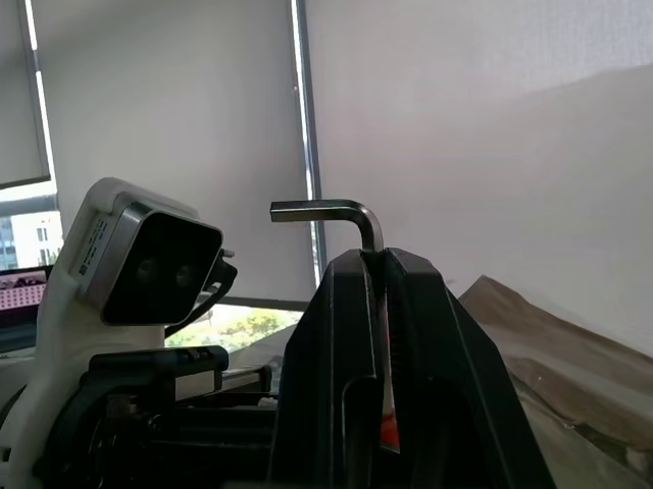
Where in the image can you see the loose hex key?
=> (327, 216)
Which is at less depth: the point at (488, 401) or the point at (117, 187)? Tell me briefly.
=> Should be the point at (488, 401).
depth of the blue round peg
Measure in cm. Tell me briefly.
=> I can't spot any blue round peg.
